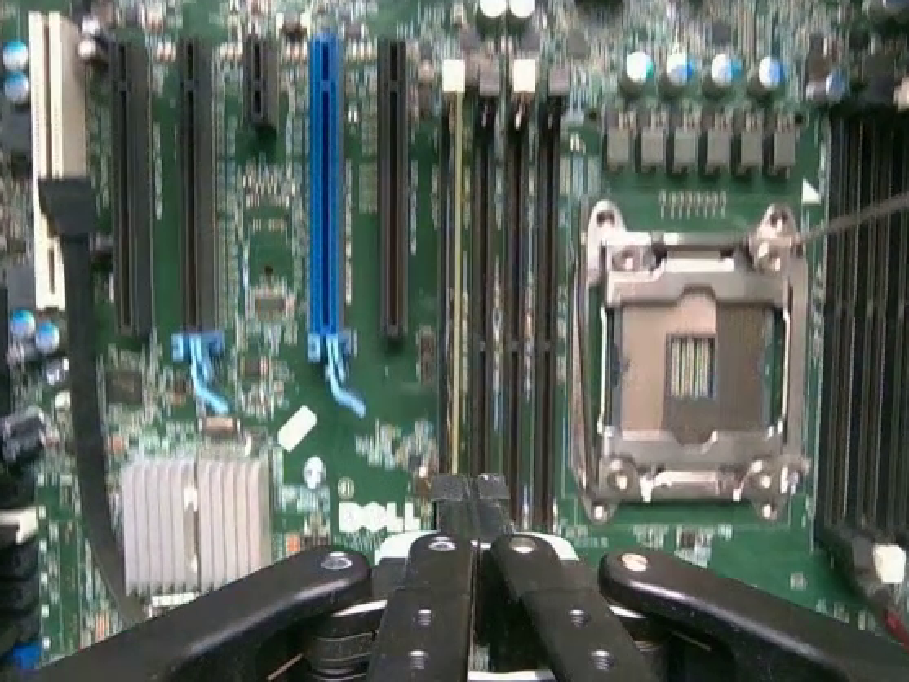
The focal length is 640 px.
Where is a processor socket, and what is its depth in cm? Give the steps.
Position in the image: (700, 310)
Edge pixels: (696, 234), (696, 500)
Span in pixels = 500 - 234 = 266 px
Actual span ≈ 8.6 cm
Distance from the camera = focal length · actual span / span in pixels = 640 · 8.6 / 266 = 20.7 cm
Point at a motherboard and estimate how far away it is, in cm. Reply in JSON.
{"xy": [457, 188], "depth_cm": 18.6}
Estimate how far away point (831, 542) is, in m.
0.206
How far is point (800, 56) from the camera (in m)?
0.205
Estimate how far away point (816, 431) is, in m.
0.212
